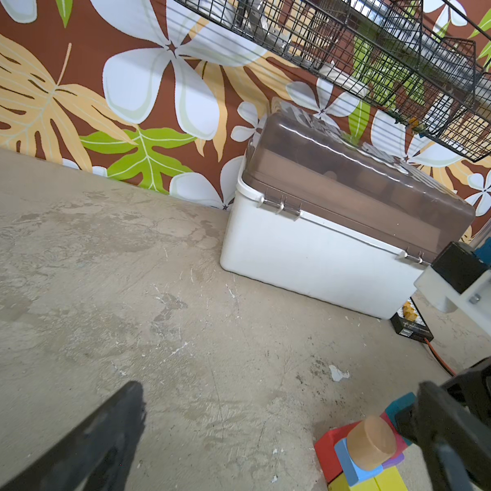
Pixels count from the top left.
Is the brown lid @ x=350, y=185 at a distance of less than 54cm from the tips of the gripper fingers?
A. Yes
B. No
A. Yes
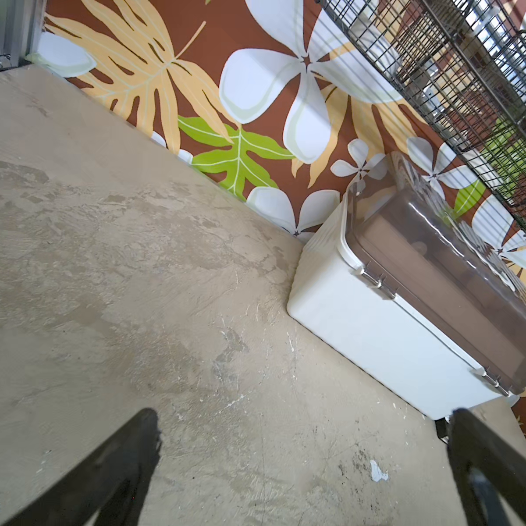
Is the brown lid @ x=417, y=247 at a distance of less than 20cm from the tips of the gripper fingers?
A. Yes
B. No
B. No
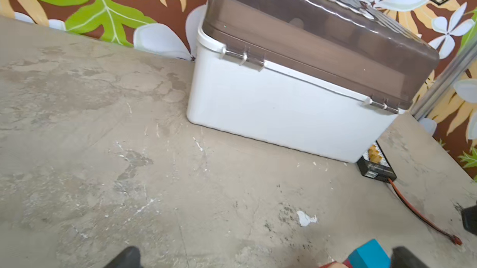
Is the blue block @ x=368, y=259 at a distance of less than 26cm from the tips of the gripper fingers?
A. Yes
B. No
A. Yes
